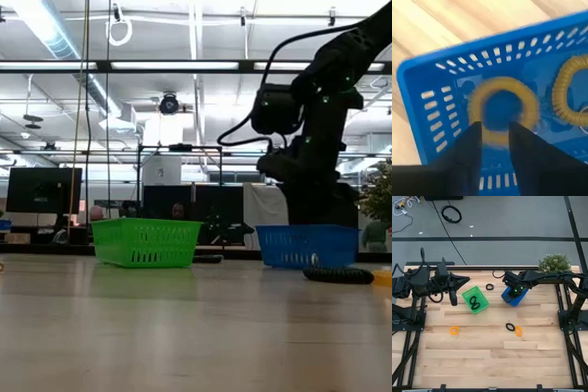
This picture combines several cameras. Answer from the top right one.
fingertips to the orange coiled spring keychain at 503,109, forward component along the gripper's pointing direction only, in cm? 3.8 cm
